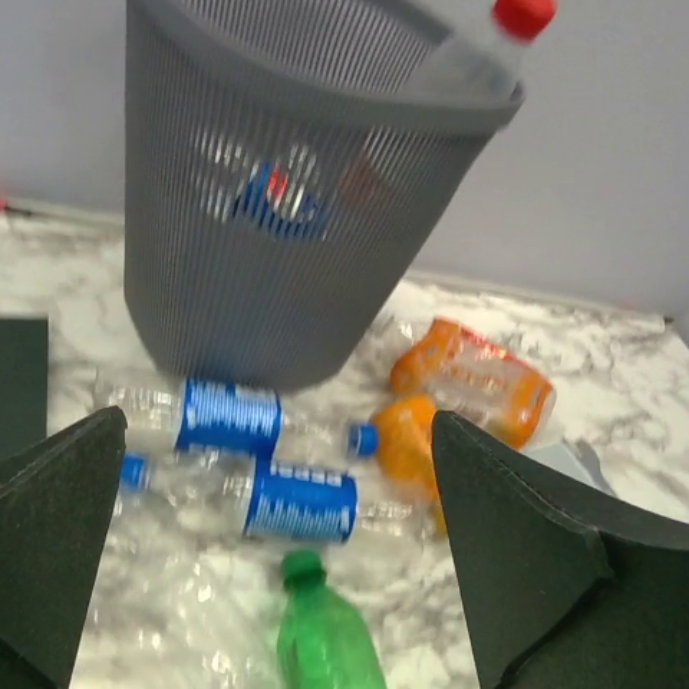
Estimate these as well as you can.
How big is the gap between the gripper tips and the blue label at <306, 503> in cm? 26.0 cm
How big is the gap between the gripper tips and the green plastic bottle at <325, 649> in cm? 24.8 cm
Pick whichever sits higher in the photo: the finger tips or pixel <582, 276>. pixel <582, 276>
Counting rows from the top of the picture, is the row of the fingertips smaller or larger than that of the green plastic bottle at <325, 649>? smaller
